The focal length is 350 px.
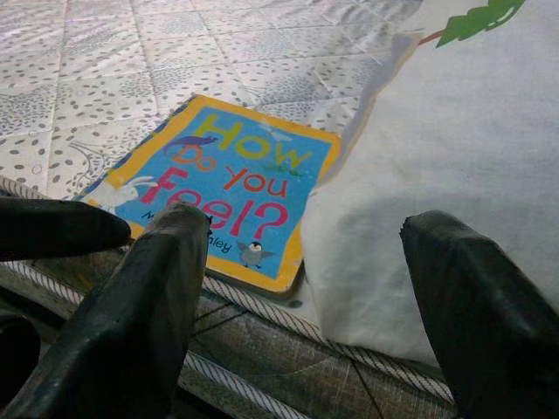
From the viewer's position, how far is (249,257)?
24.4cm

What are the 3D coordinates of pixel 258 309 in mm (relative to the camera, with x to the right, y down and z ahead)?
(-13, 64, 222)

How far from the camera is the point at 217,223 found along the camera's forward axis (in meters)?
0.263

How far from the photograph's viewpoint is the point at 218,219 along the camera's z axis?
0.265 metres

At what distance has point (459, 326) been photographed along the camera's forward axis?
7.3 centimetres

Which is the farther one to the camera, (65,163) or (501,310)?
(65,163)

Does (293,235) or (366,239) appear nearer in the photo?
(366,239)

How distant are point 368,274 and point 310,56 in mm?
388

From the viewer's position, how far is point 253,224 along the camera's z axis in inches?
10.40

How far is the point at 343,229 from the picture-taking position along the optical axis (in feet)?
0.609

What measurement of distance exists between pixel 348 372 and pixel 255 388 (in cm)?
7.4

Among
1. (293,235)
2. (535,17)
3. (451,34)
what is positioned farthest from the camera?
(293,235)

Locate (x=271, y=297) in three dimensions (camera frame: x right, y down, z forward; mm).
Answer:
(-6, 59, 228)

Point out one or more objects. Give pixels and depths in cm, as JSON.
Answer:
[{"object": "book", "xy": [227, 184], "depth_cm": 29.2}]

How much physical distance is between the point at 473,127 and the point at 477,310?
12.0 centimetres

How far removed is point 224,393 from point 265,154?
0.653 ft

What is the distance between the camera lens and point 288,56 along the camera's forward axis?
481mm

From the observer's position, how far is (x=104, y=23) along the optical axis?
547 mm
